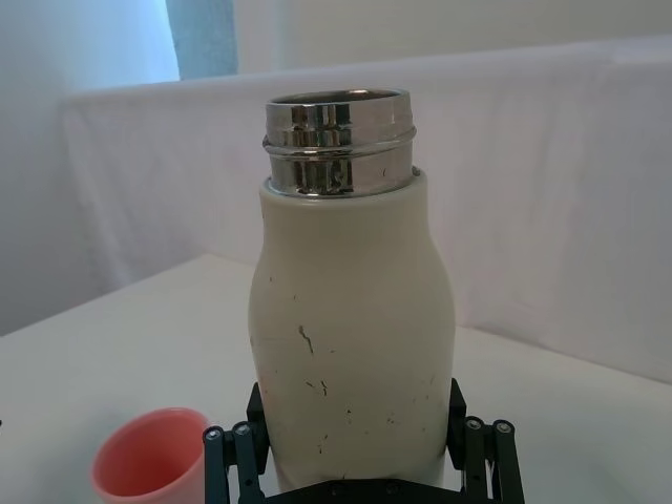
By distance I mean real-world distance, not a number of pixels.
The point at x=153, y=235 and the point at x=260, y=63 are 15.9 inches apart.
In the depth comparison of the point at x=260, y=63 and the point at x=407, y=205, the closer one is the point at x=407, y=205.
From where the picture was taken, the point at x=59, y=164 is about 33.9 inches away.
